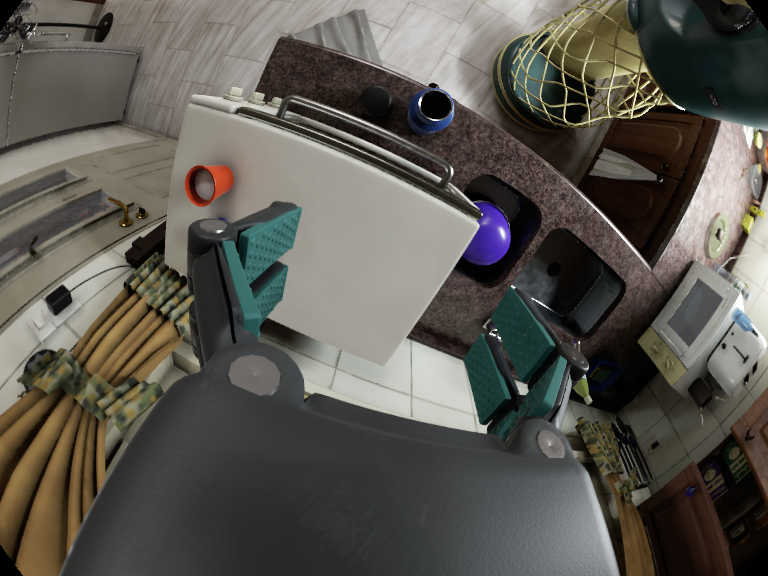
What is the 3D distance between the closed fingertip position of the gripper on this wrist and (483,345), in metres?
0.05

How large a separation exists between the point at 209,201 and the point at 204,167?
0.152 feet

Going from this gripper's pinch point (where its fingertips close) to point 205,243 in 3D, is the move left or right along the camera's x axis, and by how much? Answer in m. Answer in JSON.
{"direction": "left", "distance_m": 0.053}

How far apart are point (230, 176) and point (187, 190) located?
66 mm

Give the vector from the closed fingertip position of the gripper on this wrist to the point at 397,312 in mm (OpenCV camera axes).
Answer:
(17, 34, 307)

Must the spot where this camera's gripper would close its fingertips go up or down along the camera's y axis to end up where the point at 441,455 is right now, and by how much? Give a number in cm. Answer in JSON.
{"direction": "down", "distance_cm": 2.0}

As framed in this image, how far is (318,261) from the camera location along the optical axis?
0.40 meters

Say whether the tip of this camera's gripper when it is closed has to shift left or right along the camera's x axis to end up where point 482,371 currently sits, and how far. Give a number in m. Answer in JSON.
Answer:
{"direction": "right", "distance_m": 0.043}

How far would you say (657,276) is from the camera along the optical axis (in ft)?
2.24

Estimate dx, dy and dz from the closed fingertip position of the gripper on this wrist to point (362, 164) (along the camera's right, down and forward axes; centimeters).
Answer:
(-3.1, -16.2, 20.2)

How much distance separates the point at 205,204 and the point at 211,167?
0.05m

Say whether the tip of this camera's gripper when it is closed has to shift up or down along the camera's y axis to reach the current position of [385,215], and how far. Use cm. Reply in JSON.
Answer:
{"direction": "up", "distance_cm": 10.0}

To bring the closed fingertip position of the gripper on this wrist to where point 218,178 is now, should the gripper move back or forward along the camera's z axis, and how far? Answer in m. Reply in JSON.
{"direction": "forward", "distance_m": 0.171}

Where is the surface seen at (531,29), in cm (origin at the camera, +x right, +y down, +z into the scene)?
(83.1, -145.7, 92.0)

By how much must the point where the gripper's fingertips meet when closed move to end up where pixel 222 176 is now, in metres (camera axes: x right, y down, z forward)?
(-0.221, -0.154, 0.181)

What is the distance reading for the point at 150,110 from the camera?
3.970 ft

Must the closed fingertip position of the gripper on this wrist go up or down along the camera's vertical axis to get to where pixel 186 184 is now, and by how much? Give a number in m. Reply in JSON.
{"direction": "up", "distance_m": 0.144}

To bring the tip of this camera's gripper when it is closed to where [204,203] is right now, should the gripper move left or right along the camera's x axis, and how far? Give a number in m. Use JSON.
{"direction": "left", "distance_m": 0.243}

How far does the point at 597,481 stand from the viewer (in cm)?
58.5

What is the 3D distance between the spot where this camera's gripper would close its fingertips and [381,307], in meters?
0.31
